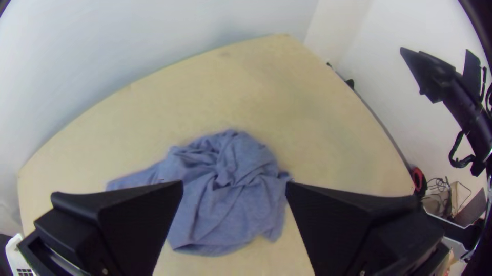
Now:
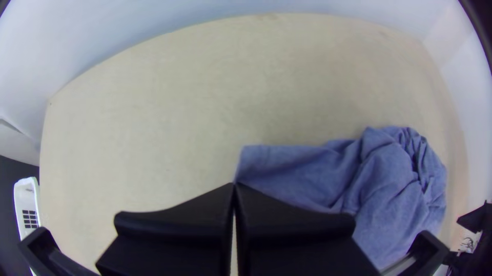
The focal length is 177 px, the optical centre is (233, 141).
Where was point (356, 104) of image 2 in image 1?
[176, 132]
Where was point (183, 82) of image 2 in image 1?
[84, 151]
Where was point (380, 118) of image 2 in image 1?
[198, 134]
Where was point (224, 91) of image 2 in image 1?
[101, 151]
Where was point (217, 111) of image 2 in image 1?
[99, 164]
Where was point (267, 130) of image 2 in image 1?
[121, 168]
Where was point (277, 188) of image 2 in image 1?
hidden
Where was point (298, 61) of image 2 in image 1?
[138, 119]
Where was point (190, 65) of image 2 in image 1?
[86, 140]
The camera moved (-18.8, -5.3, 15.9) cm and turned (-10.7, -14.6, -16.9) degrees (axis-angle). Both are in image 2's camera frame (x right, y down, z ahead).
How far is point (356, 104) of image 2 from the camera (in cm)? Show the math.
Same point in image 1: (176, 132)
Lens distortion: too large to triangulate
Depth ~ 21.0 cm
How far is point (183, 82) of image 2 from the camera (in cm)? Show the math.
Same point in image 1: (84, 151)
Lens distortion: too large to triangulate
Depth ~ 23.7 cm
